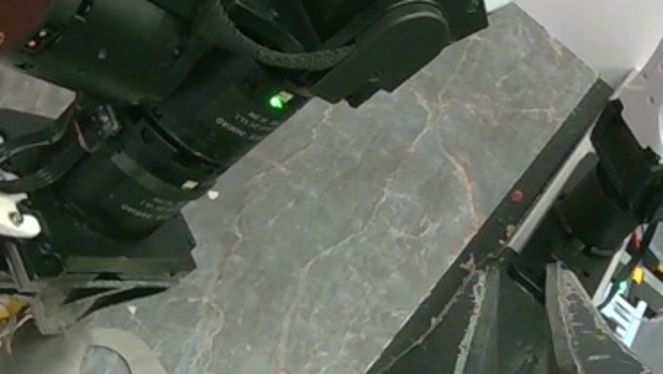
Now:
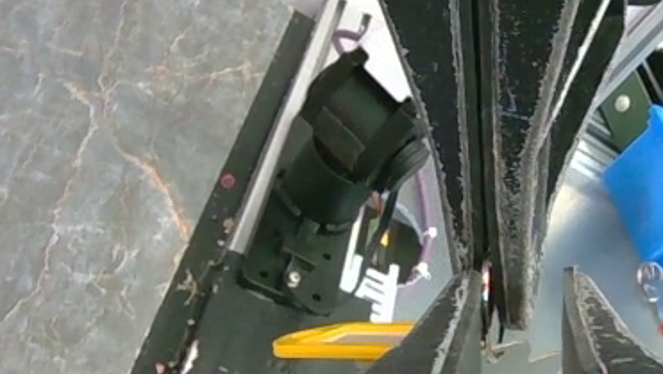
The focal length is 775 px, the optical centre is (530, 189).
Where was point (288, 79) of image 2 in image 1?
[583, 130]
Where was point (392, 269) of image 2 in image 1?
[640, 304]
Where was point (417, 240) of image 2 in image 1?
out of view
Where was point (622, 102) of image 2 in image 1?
out of view
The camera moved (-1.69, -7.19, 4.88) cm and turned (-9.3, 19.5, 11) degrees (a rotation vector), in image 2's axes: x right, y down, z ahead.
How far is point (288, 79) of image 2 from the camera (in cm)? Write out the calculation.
Match in image 1: (583, 130)
Lens distortion: small
With the camera's turn undone = (583, 130) rotated by (9.3, -19.5, -11) degrees = (286, 12)
Parallax in y = 12 − 79 = -67 px
Pixels from centre = 12 − 189 = -177 px
Depth = (focal length × move down − pixels from centre × move ahead) ÷ parallax = (775 × (-7.19) − (-177) × 4.88) ÷ (-67) = (-5572.25 − (-863.76)) ÷ (-67) = -4708.49 ÷ (-67) = 70.3 cm
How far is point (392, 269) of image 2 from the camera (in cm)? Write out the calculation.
Match in image 1: (640, 304)
Lens distortion: small
With the camera's turn undone = (640, 304) rotated by (9.3, -19.5, -11) degrees = (383, 180)
Parallax in y = 180 − 269 = -89 px
Pixels from centre = 180 − 189 = -9 px
Depth = (focal length × move down − pixels from centre × move ahead) ÷ parallax = (775 × (-7.19) − (-9) × 4.88) ÷ (-89) = (-5572.25 − (-43.92)) ÷ (-89) = -5528.33 ÷ (-89) = 62.1 cm
